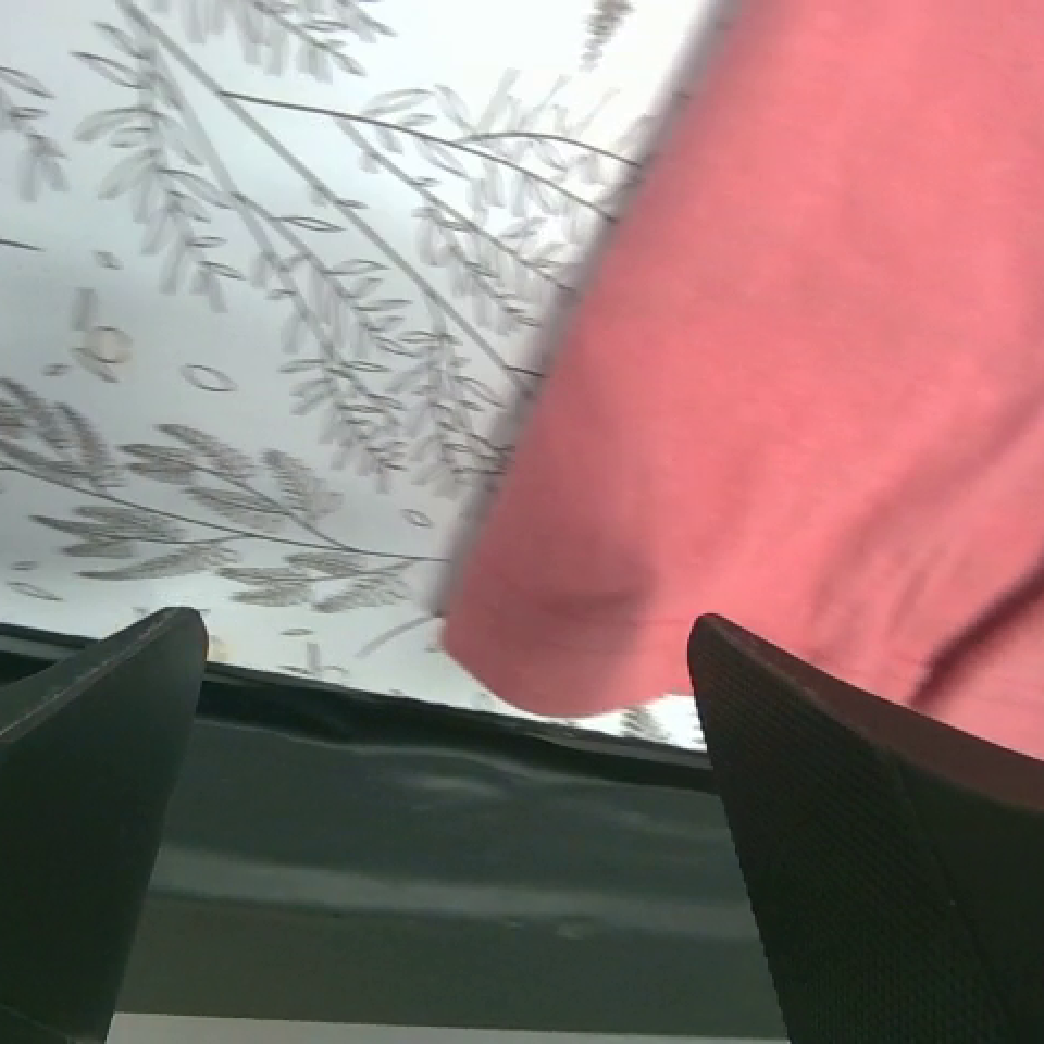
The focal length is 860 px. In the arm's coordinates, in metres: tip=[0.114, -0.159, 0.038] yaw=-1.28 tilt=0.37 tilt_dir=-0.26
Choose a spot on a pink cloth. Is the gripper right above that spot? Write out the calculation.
Pink cloth: at (847, 418)
Going straight down, the gripper lands at: (414, 553)
Error right in the image ~ 0.087 m
Error up in the image ~ 0.024 m
Image right, in the arm's axes = (cos(yaw), sin(yaw)) = (cos(-1.28), sin(-1.28)) = (0.287, -0.958)
Image up, in the arm's axes = (-sin(yaw), cos(yaw)) = (0.958, 0.287)
Move = error right * image right + error up * image up = 0.087 * (0.287, -0.958) + 0.024 * (0.958, 0.287) = (0.048, -0.076) m
Target = tip + move = (0.114, -0.159) + (0.048, -0.076) = (0.162, -0.235) m
Distance to move = sqrt(0.048**2 + (-0.076)**2) = 0.090 m
Lined up (within 0.02 m)? 0.090 >= 0.02, so no
